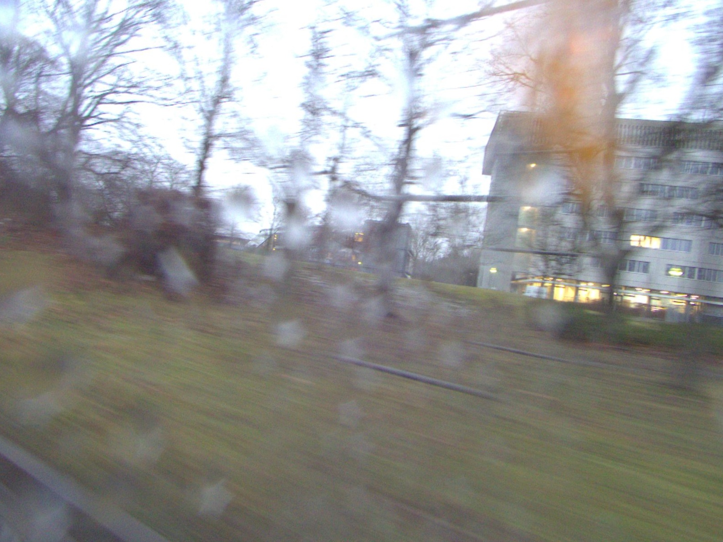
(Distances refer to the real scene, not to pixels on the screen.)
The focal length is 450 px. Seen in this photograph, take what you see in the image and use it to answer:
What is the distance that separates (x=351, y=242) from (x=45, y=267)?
34.5m

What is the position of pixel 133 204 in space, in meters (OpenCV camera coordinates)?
(-6.14, -1.71, 11.90)

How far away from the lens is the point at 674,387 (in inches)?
300

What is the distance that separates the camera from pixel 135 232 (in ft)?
33.6

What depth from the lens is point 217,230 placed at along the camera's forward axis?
473 inches

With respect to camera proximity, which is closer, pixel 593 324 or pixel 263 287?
pixel 593 324

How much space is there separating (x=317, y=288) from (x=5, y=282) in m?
10.0

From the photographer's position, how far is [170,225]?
1084cm

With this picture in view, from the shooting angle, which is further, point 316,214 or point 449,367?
point 316,214

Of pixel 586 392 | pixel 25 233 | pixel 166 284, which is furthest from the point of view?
pixel 25 233

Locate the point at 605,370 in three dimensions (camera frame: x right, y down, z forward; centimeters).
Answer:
(509, 200, 937)

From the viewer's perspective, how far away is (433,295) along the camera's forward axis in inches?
838

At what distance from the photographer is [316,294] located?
16.6m

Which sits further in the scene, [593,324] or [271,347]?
[593,324]

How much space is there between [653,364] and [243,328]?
1003 centimetres

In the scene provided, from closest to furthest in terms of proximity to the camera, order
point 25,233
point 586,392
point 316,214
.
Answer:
point 586,392 < point 25,233 < point 316,214

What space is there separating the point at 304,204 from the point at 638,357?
32.9 feet

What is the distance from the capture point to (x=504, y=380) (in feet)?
22.8

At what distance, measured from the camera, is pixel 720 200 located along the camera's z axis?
7274 millimetres

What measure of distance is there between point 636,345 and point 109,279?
47.2 ft

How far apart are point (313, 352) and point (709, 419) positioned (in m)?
5.55

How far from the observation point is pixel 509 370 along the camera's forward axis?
8.08m

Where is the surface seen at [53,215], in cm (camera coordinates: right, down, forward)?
(-861, -148, 1229)
